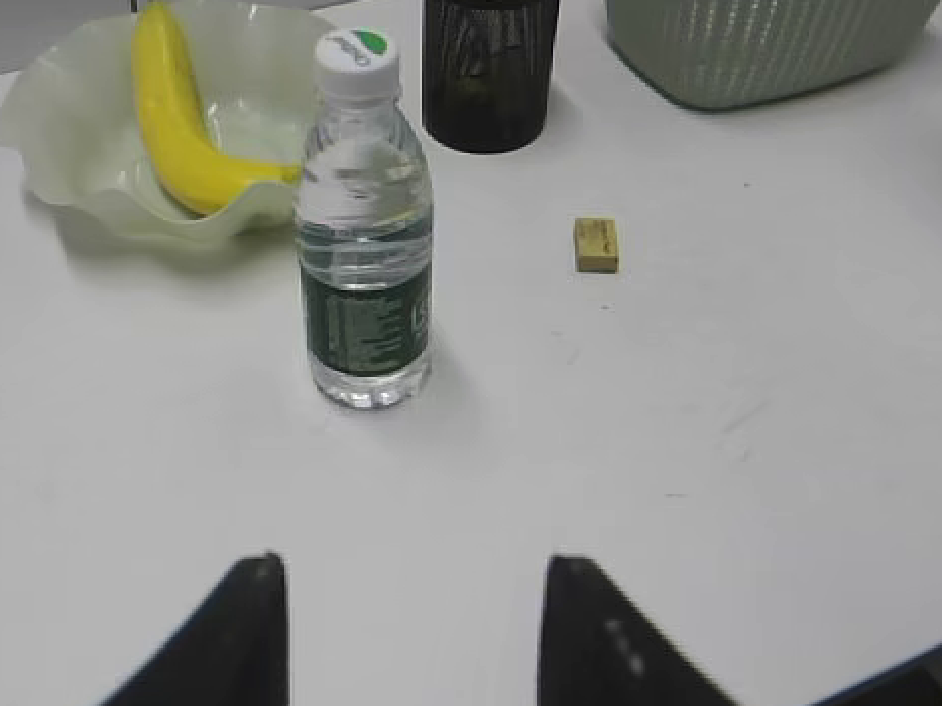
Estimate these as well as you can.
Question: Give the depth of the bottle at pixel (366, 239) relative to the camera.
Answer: About 38.1 cm.

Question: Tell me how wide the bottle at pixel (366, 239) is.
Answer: roughly 5.4 cm

